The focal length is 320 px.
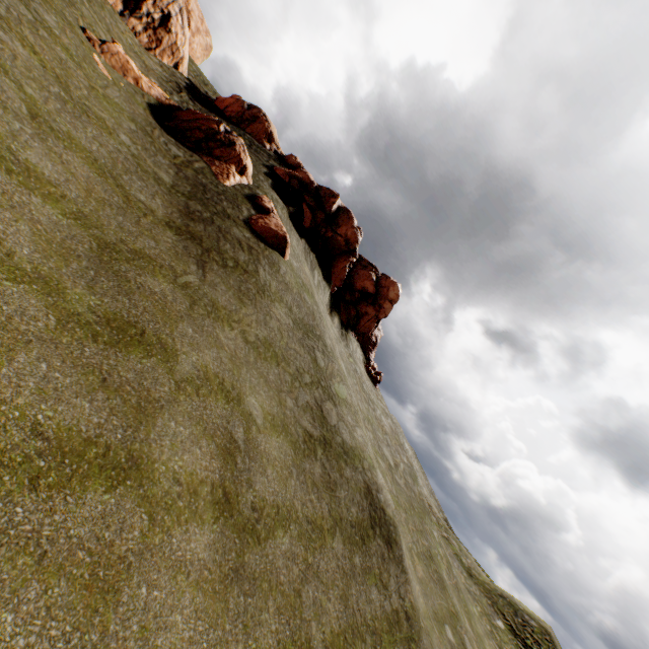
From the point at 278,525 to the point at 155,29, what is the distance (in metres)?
35.1

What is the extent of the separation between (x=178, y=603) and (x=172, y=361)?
5.31 meters

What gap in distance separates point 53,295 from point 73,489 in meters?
3.95

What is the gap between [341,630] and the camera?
1008 centimetres

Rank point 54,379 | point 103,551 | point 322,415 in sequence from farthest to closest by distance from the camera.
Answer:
1. point 322,415
2. point 54,379
3. point 103,551

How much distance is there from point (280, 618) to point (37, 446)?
742 cm

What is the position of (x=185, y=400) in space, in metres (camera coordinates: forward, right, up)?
(8.68, -3.73, -2.02)

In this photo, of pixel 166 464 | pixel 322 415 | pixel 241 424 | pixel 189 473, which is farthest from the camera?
pixel 322 415

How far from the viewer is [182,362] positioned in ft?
30.3

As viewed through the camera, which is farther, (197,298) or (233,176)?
(233,176)

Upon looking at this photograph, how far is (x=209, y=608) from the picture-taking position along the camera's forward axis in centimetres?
683

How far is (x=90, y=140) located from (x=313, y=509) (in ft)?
50.6

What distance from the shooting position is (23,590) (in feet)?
14.2

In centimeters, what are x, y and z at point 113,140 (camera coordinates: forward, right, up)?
(1262, -822, 716)

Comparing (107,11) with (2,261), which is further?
(107,11)

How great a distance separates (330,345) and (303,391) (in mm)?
6073

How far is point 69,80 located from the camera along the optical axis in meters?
12.2

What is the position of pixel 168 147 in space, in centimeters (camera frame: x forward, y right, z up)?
(1695, -813, 924)

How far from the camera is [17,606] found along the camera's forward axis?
420 centimetres

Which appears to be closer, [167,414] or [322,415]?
[167,414]

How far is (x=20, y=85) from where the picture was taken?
931 cm

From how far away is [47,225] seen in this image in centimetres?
779

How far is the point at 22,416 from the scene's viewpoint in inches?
205
